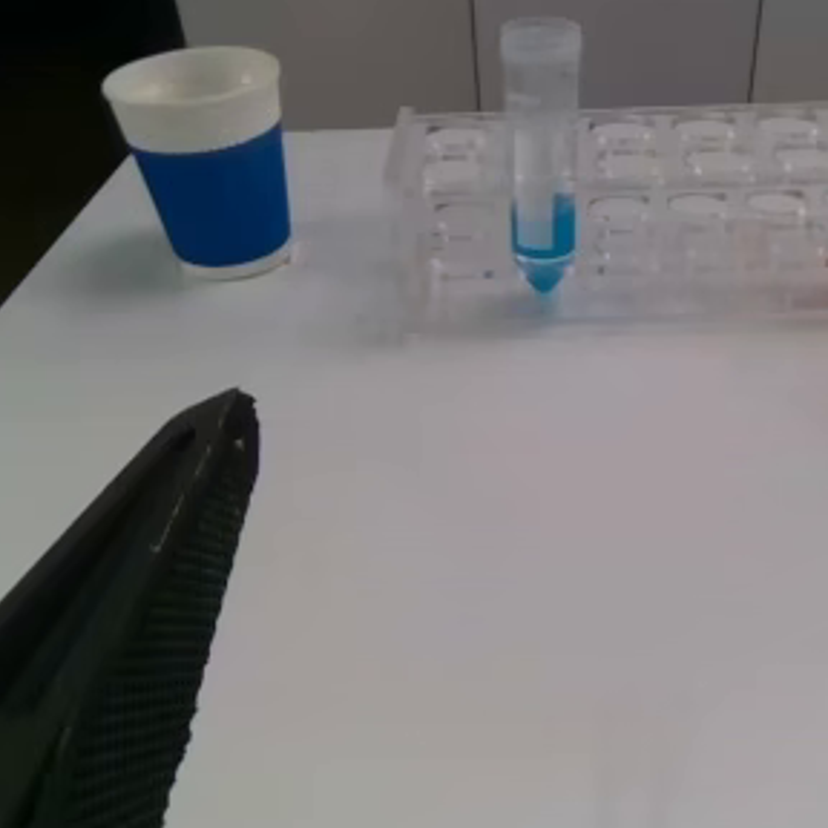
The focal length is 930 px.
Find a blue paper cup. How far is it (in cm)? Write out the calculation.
Pixel: (205, 202)
Opposite edges: (189, 51), (206, 277)
Apparent size = sqrt((206 - 189)^2 + (277 - 51)^2) = 227 px
True size ≈ 10.8 cm
Distance = focal length * true size / apparent size = 930 * 10.8 / 227 = 44.2 cm
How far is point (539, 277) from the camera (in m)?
0.40
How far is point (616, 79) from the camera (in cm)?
135.4
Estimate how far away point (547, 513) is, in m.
0.33
